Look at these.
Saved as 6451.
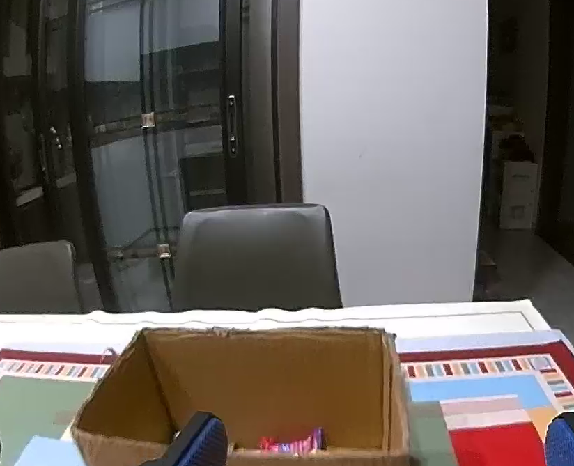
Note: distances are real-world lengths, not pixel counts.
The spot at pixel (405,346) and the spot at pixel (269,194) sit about 103 centimetres from each other.
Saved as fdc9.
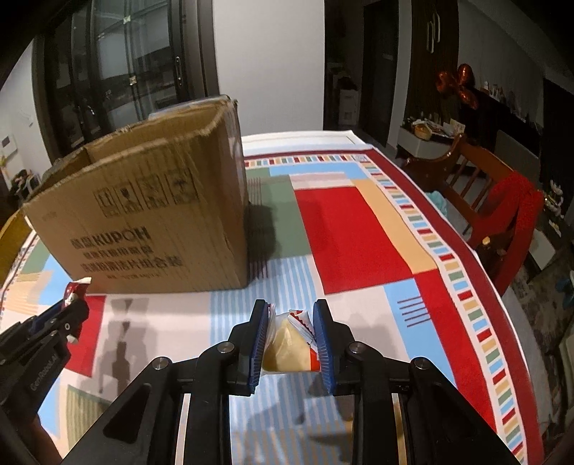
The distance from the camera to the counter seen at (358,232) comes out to 27 centimetres.
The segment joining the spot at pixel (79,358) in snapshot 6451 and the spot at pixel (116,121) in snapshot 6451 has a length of 116 centimetres.
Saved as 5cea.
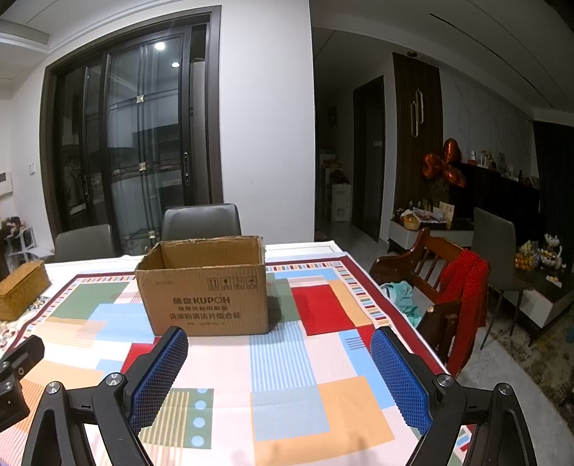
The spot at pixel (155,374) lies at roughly 7 centimetres from the camera.
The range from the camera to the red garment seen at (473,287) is 54 centimetres.
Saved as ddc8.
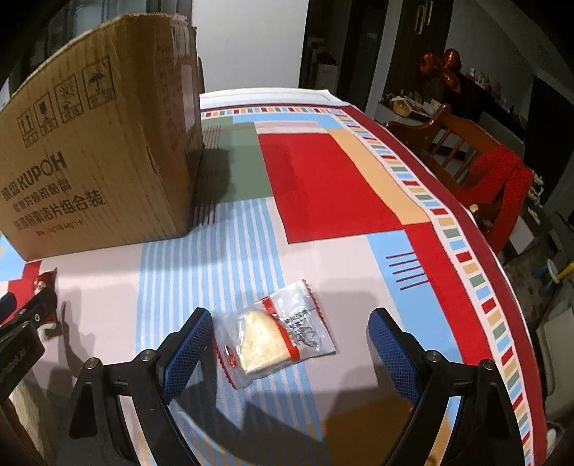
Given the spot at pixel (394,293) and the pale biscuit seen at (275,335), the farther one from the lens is the spot at pixel (394,293).
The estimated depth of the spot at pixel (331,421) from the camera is 10 centimetres.
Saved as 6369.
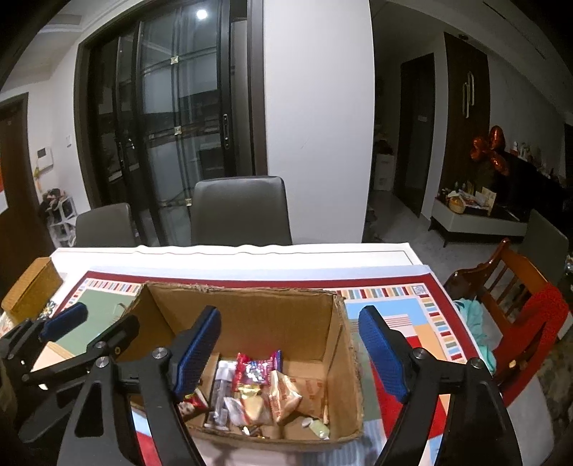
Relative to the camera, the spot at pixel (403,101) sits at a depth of 227 centimetres.
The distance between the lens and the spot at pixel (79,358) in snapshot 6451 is 62 centimetres.
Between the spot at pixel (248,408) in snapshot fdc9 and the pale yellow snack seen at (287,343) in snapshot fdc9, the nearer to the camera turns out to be the pale yellow snack seen at (287,343) in snapshot fdc9.
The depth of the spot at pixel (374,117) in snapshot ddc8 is 197 centimetres.
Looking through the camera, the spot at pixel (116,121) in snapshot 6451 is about 155 centimetres away.
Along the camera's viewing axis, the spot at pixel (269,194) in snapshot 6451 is 154 centimetres out.
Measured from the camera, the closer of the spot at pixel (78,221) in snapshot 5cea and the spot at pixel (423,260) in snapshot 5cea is the spot at pixel (423,260) in snapshot 5cea.
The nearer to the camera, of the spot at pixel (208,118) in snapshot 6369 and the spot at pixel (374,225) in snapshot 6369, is the spot at pixel (208,118) in snapshot 6369.
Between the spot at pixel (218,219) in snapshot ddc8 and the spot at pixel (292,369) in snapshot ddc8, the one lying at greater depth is the spot at pixel (218,219) in snapshot ddc8.
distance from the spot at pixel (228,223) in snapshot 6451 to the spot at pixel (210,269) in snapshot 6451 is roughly 11 centimetres
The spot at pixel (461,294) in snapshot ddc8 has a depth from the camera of 15 centimetres.
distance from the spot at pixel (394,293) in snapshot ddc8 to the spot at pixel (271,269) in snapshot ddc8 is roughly 10 centimetres
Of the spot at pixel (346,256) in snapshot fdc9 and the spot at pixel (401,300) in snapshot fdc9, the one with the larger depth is the spot at pixel (346,256) in snapshot fdc9.
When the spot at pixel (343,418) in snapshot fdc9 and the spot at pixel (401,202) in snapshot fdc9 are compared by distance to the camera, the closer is the spot at pixel (343,418) in snapshot fdc9.
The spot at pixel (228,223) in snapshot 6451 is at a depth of 99 centimetres.
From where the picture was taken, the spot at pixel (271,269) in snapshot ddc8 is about 16 centimetres away.
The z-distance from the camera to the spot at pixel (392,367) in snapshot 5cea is 8 centimetres.
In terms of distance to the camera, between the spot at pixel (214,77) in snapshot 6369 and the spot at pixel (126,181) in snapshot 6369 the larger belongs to the spot at pixel (126,181) in snapshot 6369.
